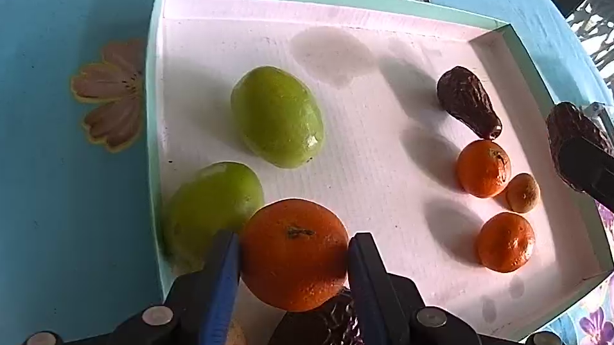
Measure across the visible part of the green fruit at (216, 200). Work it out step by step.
True size ≈ 4.8 cm
Edge pixels: (165, 250), (250, 168)
Size in the image = √((250 - 165)² + (250 - 168)²) = 118 px
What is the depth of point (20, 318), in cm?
12.7
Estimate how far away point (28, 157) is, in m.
0.162
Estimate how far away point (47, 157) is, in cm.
16.6
